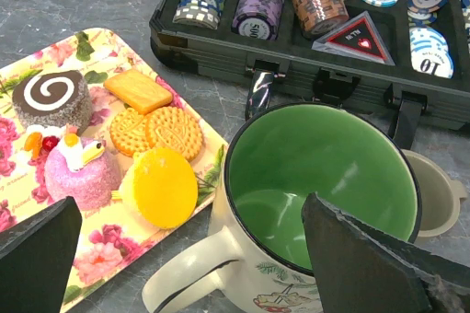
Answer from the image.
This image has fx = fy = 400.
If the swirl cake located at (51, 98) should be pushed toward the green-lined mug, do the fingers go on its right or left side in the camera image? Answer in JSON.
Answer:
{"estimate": "left"}
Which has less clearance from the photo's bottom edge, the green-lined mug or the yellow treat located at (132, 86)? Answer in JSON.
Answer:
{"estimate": "the green-lined mug"}
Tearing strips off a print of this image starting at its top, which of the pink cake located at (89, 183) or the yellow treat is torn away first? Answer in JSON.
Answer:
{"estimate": "the yellow treat"}
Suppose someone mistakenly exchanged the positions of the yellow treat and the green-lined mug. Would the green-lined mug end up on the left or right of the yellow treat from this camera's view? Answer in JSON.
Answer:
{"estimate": "left"}
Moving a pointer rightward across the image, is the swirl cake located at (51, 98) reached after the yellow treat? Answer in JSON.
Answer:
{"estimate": "no"}
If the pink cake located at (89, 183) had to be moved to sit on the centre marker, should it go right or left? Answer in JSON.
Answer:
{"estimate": "right"}
